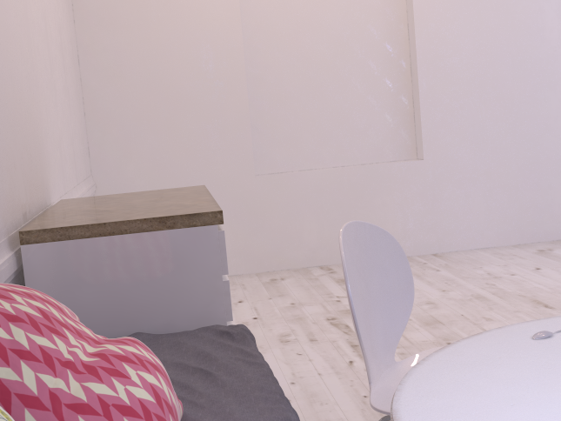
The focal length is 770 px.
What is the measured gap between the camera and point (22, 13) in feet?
10.2

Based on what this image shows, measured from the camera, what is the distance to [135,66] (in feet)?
17.4

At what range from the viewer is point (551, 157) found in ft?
19.2

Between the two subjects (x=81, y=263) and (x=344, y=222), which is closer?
(x=81, y=263)

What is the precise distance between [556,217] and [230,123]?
2.52m

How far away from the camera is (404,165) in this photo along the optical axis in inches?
223

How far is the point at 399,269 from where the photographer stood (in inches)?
84.6

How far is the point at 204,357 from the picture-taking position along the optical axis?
6.98ft

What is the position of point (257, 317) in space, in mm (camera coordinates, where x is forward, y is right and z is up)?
(4374, -130, -607)

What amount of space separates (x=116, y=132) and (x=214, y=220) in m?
3.05

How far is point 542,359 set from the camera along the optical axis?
1506 millimetres

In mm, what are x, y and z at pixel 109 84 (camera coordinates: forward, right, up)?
(5289, -1194, 877)

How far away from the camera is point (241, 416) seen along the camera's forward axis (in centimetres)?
169

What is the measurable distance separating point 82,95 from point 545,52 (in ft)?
11.0

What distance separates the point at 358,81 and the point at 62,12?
222 cm

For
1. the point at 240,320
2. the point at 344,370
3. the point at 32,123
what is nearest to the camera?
the point at 32,123

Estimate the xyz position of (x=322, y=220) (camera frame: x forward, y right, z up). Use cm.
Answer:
(563, 30, -7)

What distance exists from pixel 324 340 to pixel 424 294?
3.26 feet

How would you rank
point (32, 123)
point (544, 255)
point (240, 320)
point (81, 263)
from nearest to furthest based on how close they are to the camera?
point (81, 263) → point (32, 123) → point (240, 320) → point (544, 255)

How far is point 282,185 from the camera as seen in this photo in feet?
18.2

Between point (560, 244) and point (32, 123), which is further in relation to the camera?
point (560, 244)

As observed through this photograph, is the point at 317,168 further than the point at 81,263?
Yes

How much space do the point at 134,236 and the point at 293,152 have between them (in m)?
3.32
